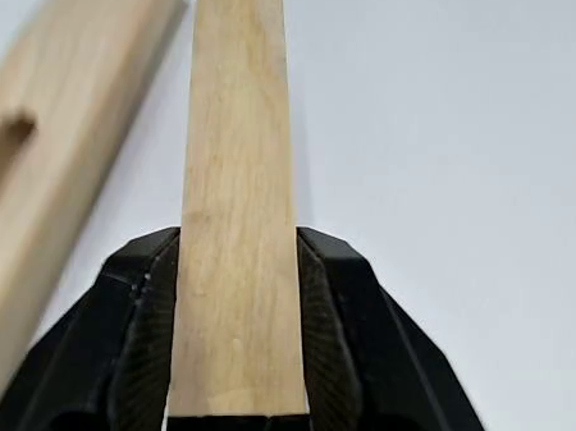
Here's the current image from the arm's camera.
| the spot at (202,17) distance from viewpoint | 12 centimetres |
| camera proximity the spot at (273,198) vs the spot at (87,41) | the spot at (273,198) |
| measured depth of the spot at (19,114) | 11 centimetres |
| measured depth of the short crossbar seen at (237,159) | 10 centimetres |
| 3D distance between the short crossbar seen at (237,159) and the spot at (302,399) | 6 centimetres |
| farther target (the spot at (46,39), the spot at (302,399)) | the spot at (46,39) |
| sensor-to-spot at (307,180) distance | 14 centimetres |
